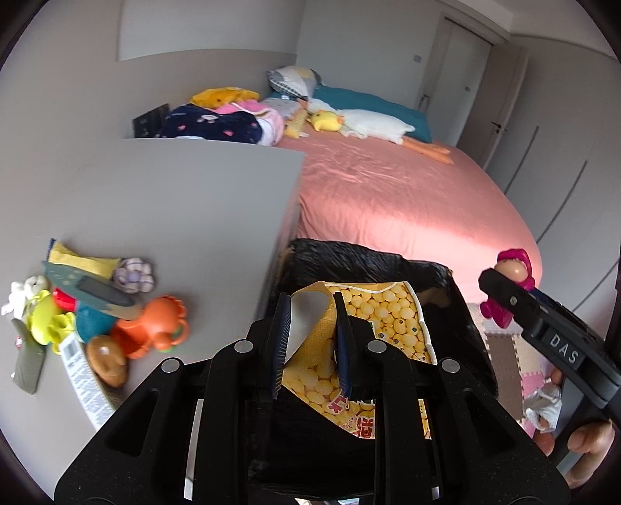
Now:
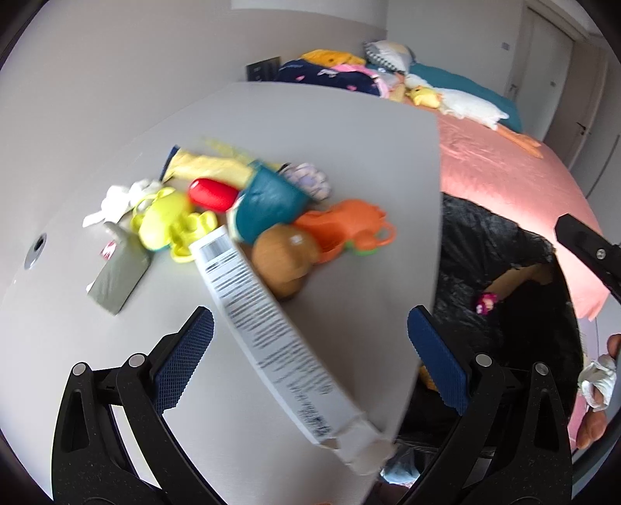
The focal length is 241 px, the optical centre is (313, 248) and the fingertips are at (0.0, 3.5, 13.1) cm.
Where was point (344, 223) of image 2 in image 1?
[146, 325]
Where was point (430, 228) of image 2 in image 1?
[244, 308]
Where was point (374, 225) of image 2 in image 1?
[168, 326]
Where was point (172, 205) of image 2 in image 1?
[46, 308]
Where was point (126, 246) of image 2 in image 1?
[26, 342]
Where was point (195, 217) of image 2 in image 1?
[63, 316]
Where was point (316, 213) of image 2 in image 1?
[127, 318]
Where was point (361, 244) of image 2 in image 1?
[157, 345]
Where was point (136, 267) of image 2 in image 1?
[36, 358]
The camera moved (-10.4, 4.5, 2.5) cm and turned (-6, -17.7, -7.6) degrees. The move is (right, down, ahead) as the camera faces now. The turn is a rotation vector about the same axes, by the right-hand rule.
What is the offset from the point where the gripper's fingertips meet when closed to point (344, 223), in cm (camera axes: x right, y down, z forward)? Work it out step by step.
Same point in image 1: (146, 325)
Lens distortion: too large to triangulate
Depth ≈ 15.8 cm
Right of the camera = (x - centre x) * depth / focal length = (344 - 313) * 15.8 / 241 = 2.0 cm
Down from the camera = (y - centre y) * depth / focal length = (223 - 248) * 15.8 / 241 = -1.6 cm
From the fingertips = (right, down, depth) - fingertips = (2.0, -1.6, 15.8) - (0.0, 3.5, 13.1) = (2.0, -5.1, 2.7) cm
Between the fingers? no
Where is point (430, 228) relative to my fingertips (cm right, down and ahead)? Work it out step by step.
Same point in image 1: (244, 308)
Lens distortion: too large to triangulate
Depth ≈ 19.5 cm
Right of the camera ≈ 10.4 cm
Down from the camera ≈ -1.7 cm
From the fingertips = (right, down, depth) - fingertips = (10.4, -1.7, 19.5) - (0.0, 3.5, 13.1) = (10.4, -5.2, 6.4) cm
Between the fingers? no
